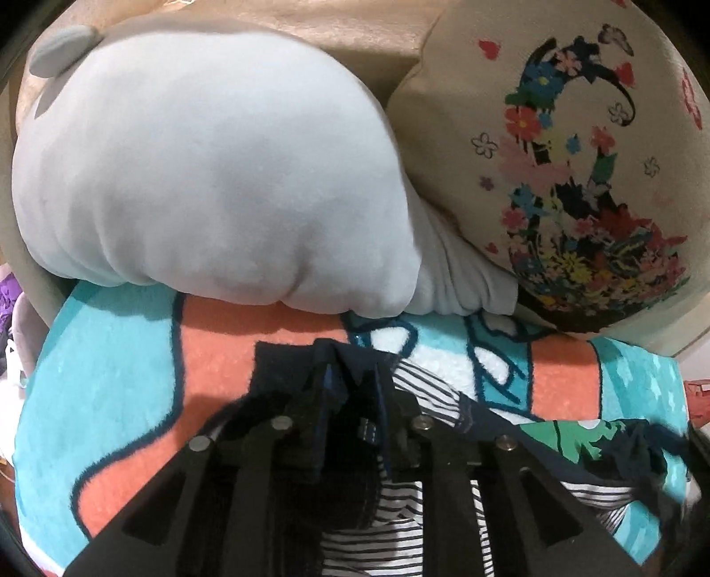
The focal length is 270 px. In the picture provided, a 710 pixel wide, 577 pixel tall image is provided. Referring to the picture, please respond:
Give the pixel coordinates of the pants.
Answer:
(444, 400)

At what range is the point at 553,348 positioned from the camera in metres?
0.22

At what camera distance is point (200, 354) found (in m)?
0.16

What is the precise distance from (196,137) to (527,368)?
0.27 m

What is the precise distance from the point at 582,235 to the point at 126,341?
298 millimetres

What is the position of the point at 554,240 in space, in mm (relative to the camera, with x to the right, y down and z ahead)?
(106, -31, 113)

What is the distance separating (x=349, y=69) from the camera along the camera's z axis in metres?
0.12

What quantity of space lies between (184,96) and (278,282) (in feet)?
0.31

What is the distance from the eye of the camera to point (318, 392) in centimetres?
9.9

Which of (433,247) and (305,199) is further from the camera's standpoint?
(433,247)

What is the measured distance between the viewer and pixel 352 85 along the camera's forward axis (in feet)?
0.29

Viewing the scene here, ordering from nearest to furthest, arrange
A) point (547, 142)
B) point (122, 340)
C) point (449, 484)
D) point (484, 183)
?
1. point (449, 484)
2. point (547, 142)
3. point (484, 183)
4. point (122, 340)

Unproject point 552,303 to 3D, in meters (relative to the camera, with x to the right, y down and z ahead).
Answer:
(0.144, 0.004, 0.159)

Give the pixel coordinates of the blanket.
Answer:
[111,377]

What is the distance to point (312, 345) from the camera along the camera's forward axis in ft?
0.59

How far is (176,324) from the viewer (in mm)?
171

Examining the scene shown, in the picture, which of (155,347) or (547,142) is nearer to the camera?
(547,142)

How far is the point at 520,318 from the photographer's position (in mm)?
221

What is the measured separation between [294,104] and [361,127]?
0.094 feet
